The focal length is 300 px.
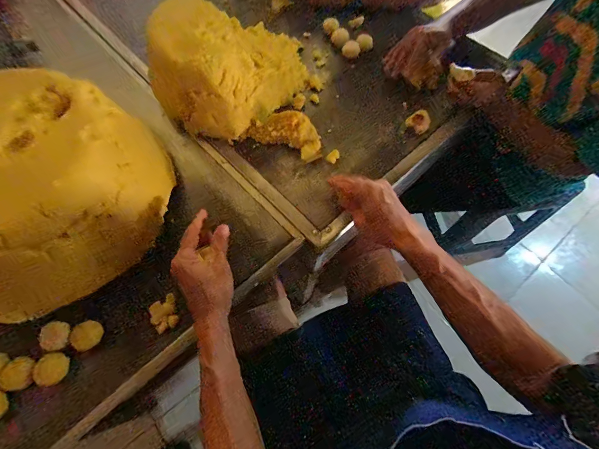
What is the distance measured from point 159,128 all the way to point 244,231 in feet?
0.94

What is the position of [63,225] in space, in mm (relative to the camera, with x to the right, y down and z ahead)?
(-274, 1, 346)

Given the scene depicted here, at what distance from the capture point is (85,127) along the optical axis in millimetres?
382

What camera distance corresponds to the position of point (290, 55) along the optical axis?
608mm

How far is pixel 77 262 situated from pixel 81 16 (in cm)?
67.8

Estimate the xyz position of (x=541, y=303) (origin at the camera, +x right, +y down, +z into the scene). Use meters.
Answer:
(1.034, 0.339, 1.277)

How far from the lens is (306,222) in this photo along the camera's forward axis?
0.49 meters

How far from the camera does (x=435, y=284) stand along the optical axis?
0.41 metres

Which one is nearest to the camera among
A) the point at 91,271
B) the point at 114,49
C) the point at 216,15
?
the point at 91,271

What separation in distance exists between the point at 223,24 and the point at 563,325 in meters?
1.63

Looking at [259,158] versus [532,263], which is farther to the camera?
[532,263]

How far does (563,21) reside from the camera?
1.874ft

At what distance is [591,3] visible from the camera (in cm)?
54.2

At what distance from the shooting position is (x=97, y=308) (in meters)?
0.35

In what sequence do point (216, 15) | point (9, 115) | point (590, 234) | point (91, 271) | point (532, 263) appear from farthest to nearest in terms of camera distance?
point (590, 234) > point (532, 263) > point (216, 15) > point (9, 115) > point (91, 271)

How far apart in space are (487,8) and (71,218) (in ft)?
3.02

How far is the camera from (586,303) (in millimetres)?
1197

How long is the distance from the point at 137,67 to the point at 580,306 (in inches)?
67.68

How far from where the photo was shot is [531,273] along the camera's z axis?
1.27m

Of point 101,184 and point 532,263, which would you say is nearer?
point 101,184

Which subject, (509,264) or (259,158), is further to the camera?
(509,264)

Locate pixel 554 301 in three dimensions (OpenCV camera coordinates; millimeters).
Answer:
(1068, 323, 1251)

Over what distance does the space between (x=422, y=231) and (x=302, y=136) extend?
0.26 metres
